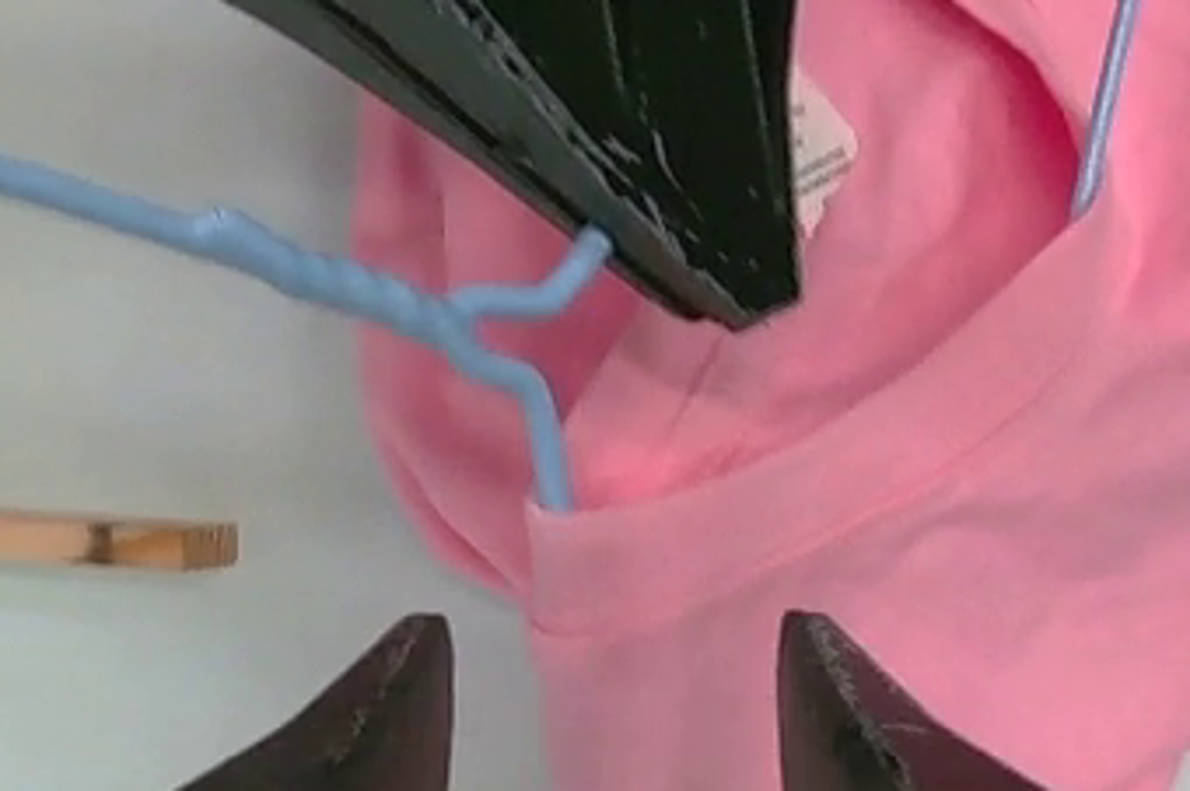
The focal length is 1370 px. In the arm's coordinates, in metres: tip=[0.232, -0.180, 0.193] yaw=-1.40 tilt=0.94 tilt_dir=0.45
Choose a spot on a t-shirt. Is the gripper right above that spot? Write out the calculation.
T-shirt: pixel (1030, 442)
Going straight down, the gripper lands at: (874, 570)
Gap right in the picture ≈ 0.032 m
Gap up in the picture ≈ 0.027 m
Picture right, in the arm's axes = (cos(yaw), sin(yaw)) = (cos(-1.40), sin(-1.40)) = (0.170, -0.985)
Picture up, in the arm's axes = (-sin(yaw), cos(yaw)) = (0.985, 0.170)
Move = gap right · picture right + gap up · picture up = 0.032 · (0.170, -0.985) + 0.027 · (0.985, 0.170) = (0.032, -0.027) m
Target = tip + move = (0.232, -0.180) + (0.032, -0.027) = (0.264, -0.207) m
Distance to move = √(0.032² + (-0.027)²) = 0.042 m
Lined up (within 0.02 m)? 0.042 ≥ 0.02, so no
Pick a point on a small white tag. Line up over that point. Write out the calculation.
Small white tag: pixel (820, 134)
Going straight down, the gripper lands at: (874, 570)
Gap right in the picture ≈ -0.014 m
Gap up in the picture ≈ 0.098 m
Picture right, in the arm's axes = (cos(yaw), sin(yaw)) = (cos(-1.40), sin(-1.40)) = (0.170, -0.985)
Picture up, in the arm's axes = (-sin(yaw), cos(yaw)) = (0.985, 0.170)
Move = gap right · picture right + gap up · picture up = -0.014 · (0.170, -0.985) + 0.098 · (0.985, 0.170) = (0.094, 0.030) m
Target = tip + move = (0.232, -0.180) + (0.094, 0.030) = (0.326, -0.150) m
Distance to move = √(0.094² + 0.030²) = 0.099 m
Already lined up (within 0.02 m)? 0.099 ≥ 0.02, so no
